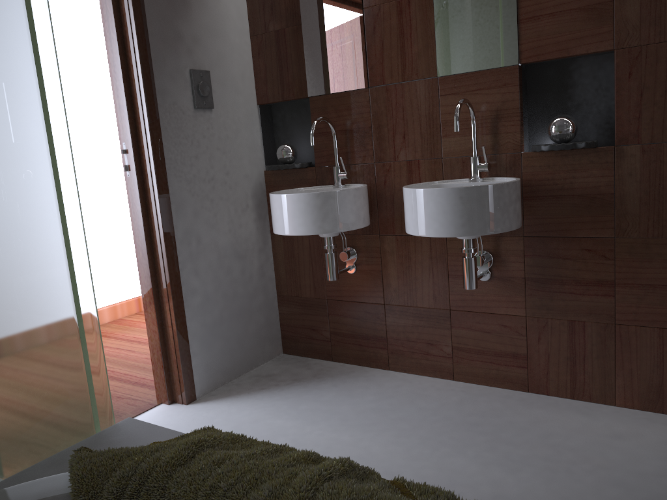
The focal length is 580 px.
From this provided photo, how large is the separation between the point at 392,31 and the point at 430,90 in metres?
0.29

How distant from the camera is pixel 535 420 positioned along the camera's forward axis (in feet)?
6.85

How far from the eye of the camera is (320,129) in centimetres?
263

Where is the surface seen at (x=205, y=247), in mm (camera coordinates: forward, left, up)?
(2549, 565, 13)

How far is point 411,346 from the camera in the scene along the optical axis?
8.45 feet

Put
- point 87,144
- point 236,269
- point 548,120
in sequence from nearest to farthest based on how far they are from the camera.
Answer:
point 548,120 < point 236,269 < point 87,144

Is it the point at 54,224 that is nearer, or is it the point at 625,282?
the point at 54,224

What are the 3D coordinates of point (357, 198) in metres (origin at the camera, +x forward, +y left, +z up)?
(2.32, -0.10, 0.21)

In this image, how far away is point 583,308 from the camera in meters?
2.14

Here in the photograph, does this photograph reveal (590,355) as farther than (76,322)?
Yes

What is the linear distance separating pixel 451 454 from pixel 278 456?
3.44ft

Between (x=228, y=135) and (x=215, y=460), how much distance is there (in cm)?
191

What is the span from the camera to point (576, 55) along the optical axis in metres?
2.01

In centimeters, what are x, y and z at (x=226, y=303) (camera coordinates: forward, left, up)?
(267, 49, -25)

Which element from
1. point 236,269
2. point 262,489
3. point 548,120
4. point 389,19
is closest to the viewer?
point 262,489

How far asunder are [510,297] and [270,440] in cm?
107

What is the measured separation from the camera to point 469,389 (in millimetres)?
2392

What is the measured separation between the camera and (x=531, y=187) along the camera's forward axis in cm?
216

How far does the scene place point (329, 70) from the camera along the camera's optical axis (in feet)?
8.34

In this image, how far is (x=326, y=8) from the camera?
2491 mm

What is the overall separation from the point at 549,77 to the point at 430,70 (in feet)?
1.47

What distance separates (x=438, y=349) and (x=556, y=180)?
872mm

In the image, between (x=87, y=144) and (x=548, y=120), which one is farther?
(x=87, y=144)
